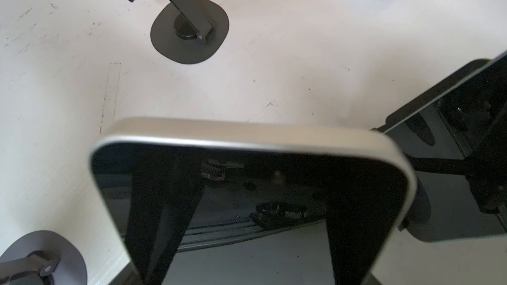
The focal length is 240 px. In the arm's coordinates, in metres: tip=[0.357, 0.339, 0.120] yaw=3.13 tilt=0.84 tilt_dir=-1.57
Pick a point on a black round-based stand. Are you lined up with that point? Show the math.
Black round-based stand: pixel (176, 40)
Spot straight below the gripper: (244, 243)
Offset right in the image ≈ -0.074 m
Offset up in the image ≈ 0.188 m
Image right, in the arm's axes = (cos(yaw), sin(yaw)) = (cos(3.13), sin(3.13)) = (-1.000, 0.012)
Image up, in the arm's axes = (-sin(yaw), cos(yaw)) = (-0.012, -1.000)
Move = offset right * image right + offset up * image up = -0.074 * (-1.000, 0.012) + 0.188 * (-0.012, -1.000) = (0.072, -0.189) m
Goal = tip + move = (0.357, 0.339) + (0.072, -0.189) = (0.429, 0.150) m
Length of the move = sqrt(0.072^2 + (-0.189)^2) = 0.202 m
Lined up (within 0.02 m)? 0.202 >= 0.02, so no
